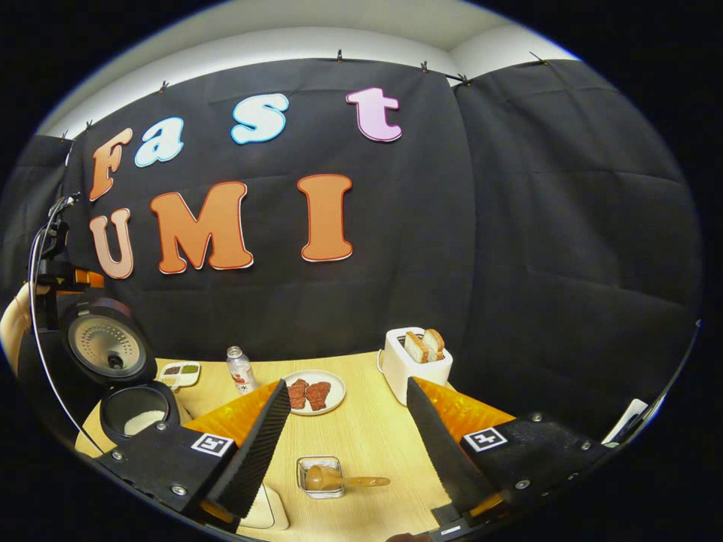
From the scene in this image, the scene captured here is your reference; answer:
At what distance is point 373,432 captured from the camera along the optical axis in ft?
1.455

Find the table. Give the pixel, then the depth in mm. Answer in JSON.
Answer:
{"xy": [371, 436], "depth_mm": 429}

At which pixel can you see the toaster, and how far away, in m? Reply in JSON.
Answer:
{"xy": [415, 361], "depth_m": 0.504}

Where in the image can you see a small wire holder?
(319, 477)

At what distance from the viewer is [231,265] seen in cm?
69.2

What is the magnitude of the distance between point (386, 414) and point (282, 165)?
0.846 m

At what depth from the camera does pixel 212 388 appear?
57.1 centimetres

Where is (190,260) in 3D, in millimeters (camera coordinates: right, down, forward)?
(-565, -42, 654)

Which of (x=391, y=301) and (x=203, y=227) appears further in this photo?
(x=391, y=301)

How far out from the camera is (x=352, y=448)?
0.394 m

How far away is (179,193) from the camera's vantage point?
580mm

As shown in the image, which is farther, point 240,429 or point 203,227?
point 203,227

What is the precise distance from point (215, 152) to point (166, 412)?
0.817 m

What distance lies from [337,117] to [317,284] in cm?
63.9

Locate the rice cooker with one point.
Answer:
(134,410)

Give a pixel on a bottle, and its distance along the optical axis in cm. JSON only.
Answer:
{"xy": [240, 369], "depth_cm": 51.1}

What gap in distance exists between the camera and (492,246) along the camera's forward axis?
762mm

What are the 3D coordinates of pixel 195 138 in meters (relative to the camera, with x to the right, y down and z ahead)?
(-0.540, -0.513, 0.542)

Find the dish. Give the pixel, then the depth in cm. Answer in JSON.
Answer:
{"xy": [180, 371], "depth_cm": 60.6}

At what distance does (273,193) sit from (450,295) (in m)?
0.740

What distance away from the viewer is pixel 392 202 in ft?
2.453

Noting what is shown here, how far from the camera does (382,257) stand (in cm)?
78.9

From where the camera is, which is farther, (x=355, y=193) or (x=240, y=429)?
(x=355, y=193)
